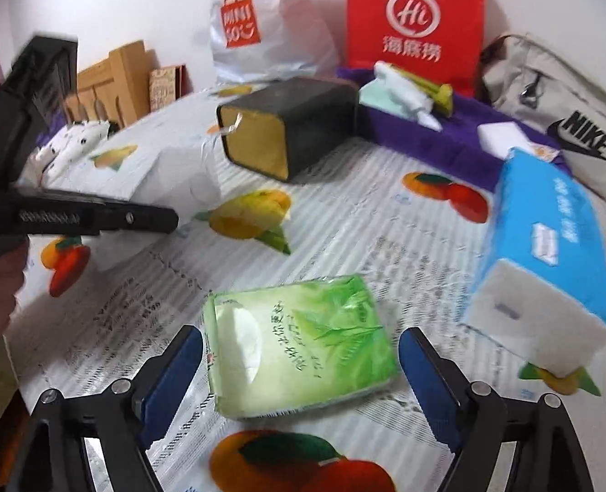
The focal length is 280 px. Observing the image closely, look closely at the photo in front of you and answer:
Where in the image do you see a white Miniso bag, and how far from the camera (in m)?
(259,17), 0.335 m

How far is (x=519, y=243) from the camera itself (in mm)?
103

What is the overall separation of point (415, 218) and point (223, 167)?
17.8cm

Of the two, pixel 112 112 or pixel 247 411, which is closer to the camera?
pixel 247 411

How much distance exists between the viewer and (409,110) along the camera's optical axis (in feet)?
0.954

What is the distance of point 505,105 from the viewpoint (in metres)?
0.310

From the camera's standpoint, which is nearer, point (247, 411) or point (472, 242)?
point (247, 411)

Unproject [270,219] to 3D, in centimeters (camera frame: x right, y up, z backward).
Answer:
(-2.3, 1.9, -19.9)

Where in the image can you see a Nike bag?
(578, 126)

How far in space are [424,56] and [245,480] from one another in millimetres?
530

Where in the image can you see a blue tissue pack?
[546,254]

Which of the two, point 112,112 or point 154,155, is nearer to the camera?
point 154,155

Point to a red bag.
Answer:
(414,12)

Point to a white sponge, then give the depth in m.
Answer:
(500,138), 0.230 m

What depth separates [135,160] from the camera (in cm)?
28.2

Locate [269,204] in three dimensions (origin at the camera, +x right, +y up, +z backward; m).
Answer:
(-0.026, 0.032, -0.211)

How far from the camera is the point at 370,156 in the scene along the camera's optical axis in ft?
0.844

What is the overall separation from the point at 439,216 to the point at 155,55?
3.291 feet

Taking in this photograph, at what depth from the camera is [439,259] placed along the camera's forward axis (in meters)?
0.171

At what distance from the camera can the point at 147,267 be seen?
169 mm

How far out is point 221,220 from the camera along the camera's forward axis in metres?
0.199

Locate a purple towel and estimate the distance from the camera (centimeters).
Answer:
[432, 135], 23.2 centimeters
